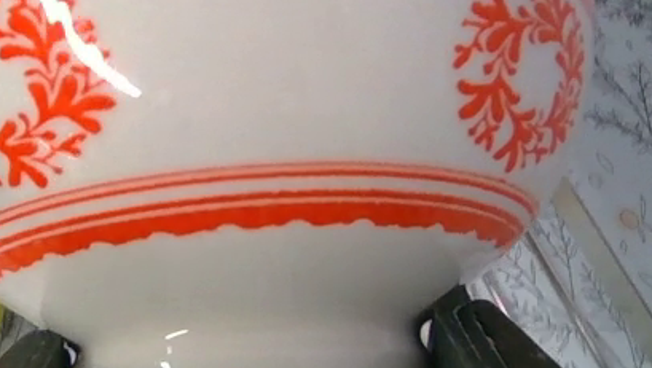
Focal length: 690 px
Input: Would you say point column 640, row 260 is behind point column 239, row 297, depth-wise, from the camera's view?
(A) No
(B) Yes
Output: B
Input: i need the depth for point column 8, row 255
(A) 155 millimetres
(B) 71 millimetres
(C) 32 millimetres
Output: B
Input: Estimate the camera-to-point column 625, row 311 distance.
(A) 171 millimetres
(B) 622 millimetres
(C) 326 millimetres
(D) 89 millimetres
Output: C
